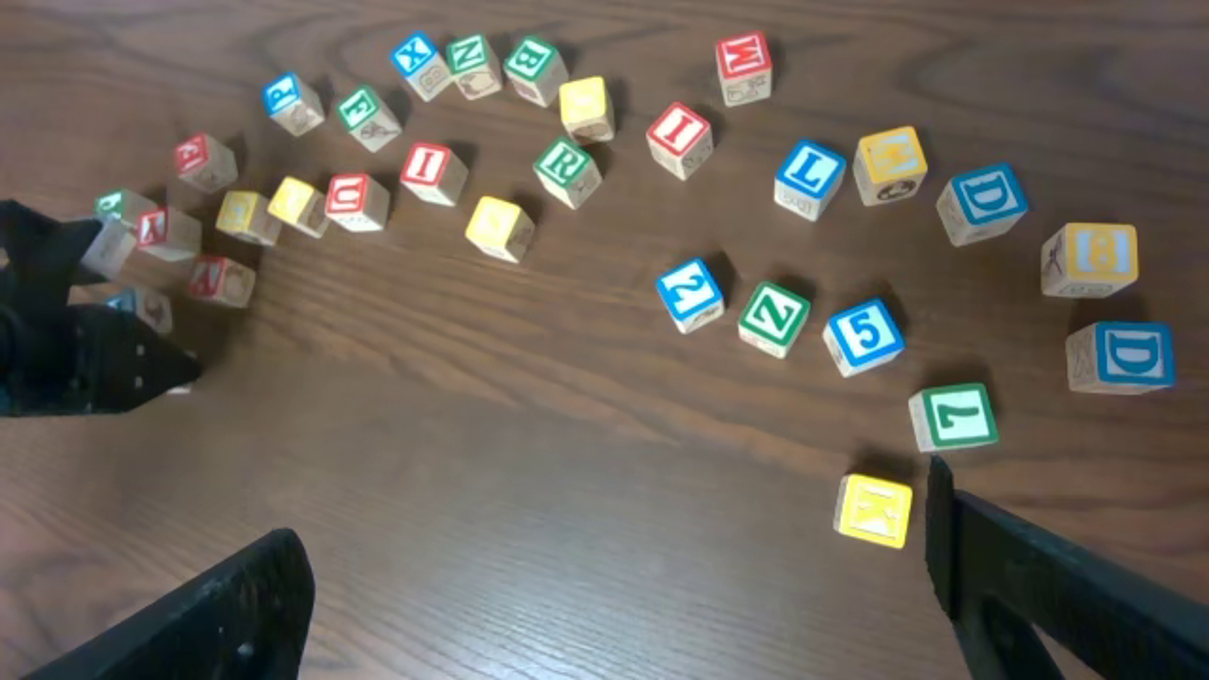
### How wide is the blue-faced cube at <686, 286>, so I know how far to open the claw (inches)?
about 1.2 in

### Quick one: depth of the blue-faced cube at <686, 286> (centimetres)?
about 35.5 cm

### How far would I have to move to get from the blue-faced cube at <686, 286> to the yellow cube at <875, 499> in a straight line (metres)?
about 0.150 m

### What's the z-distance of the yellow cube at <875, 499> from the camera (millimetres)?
about 305 mm

